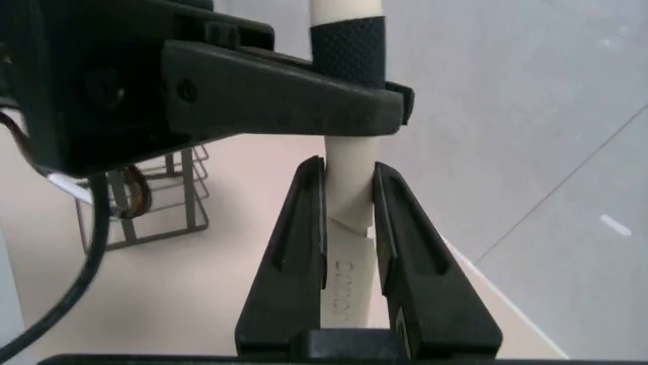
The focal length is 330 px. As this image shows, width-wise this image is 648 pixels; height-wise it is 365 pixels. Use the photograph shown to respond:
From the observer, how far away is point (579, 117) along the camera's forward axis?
16.59 inches

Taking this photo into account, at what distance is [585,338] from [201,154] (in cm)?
65.4

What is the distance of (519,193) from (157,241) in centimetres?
51.6

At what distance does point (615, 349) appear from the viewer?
17.70 inches

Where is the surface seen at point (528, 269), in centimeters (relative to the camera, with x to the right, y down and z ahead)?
(31.6, 13.3, 50.9)

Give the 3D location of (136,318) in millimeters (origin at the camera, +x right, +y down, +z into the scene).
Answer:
(-201, 146, 355)

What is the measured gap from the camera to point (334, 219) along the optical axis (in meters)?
0.116

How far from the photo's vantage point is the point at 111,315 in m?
0.348

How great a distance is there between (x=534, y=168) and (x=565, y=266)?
0.145 meters

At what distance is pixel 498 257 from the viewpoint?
1.765ft

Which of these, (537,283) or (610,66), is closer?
(610,66)

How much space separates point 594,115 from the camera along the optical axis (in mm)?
410

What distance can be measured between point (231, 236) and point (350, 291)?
38.1 cm

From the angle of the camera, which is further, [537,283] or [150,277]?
[537,283]

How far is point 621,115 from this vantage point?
392 millimetres

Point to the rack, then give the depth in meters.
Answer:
(162, 203), 0.467 meters

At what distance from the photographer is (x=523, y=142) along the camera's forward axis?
1.557 feet

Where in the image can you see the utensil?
[344,233]

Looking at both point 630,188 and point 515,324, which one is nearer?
point 630,188
